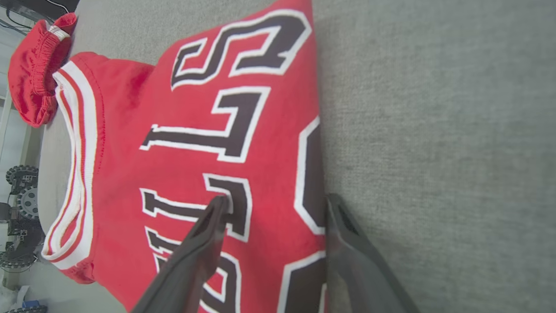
Query: Find the real distance, not the image one, between the surface at x=355, y=54 and the surface at x=341, y=210.
Result: 56 mm.
Query: Could you tell me how far apart the surface at x=256, y=116 and the surface at x=224, y=92 really are?
Result: 17 mm.
Query: depth from camera for the surface at x=256, y=116
Result: 84 mm.
Query: What's the z-distance of the surface at x=367, y=173 from the camera?
Result: 86 mm.
Query: How much is the distance from the surface at x=367, y=173 to the surface at x=127, y=120?
Result: 132 mm.
Query: Tell me how far into the scene the surface at x=341, y=210 sits, measured from the camera.
Result: 85 mm.
Query: I need to know: is the surface at x=210, y=24 nearer the camera than the surface at x=355, y=54 is?
Result: No.
